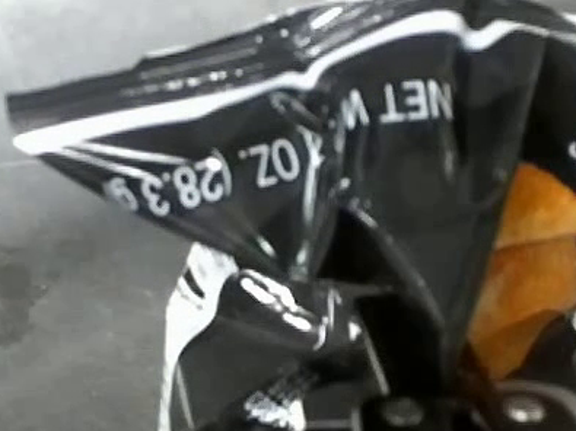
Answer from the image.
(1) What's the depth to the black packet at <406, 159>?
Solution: 0.137 m
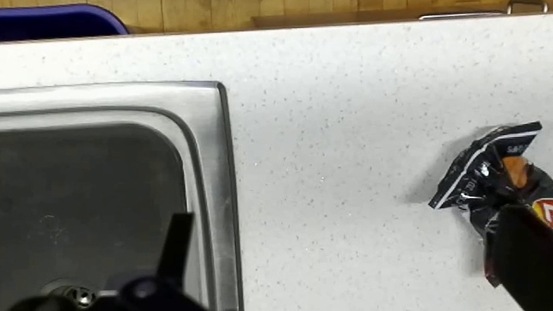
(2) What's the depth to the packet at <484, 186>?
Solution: 0.496 m
